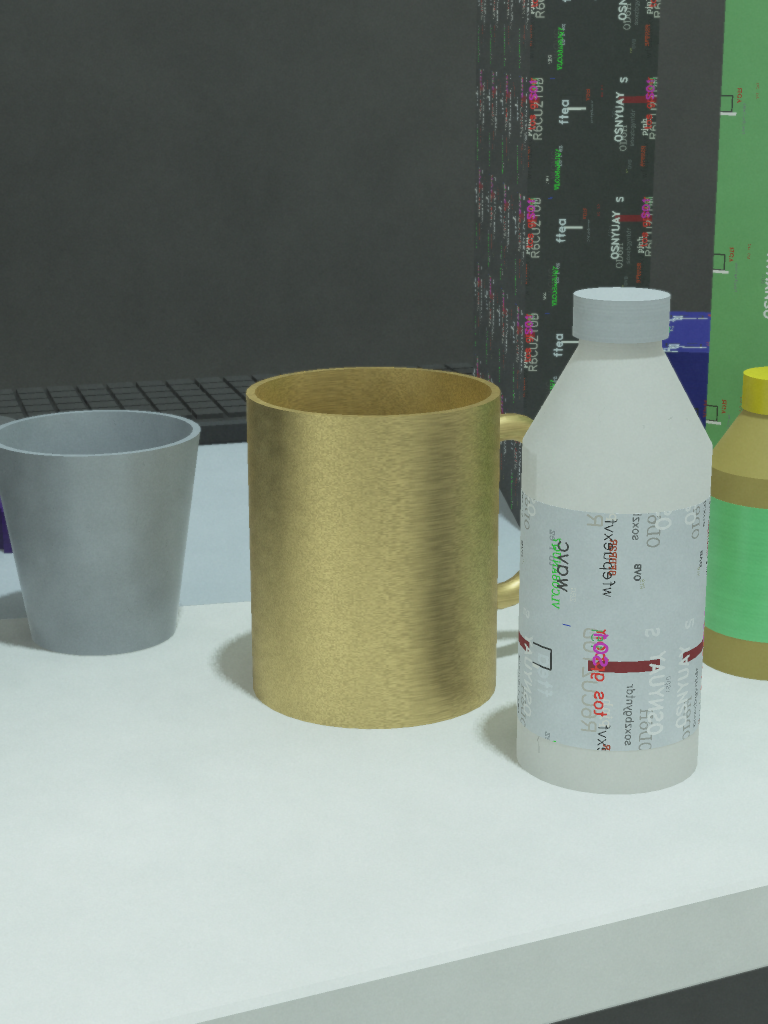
Input: I need the actual distance from the bottle at [613, 559] to the cup at [99, 524], not the on-screen one. In cm, please.
Output: 21.7 cm
Input: Report the depth value at the cup at [99, 524]. In cm, please.
Output: 66.5 cm
Input: Tell me how far into the scene the mug at [376, 543] sits, measured from the camera. In cm, please.
Output: 59.7 cm
Input: Guess how far the point at [363, 543] is from the lens. In cm, please.
Output: 59.7 cm
Input: the depth at the bottle at [613, 559]? In cm, please.
Output: 54.2 cm
Input: Is the point at [153, 934] less than 90 cm out from the lens?
Output: Yes
Input: Roughly how far is the point at [72, 934] from the mug at [376, 543] in the actual scene? In cm, please.
Output: 17.9 cm
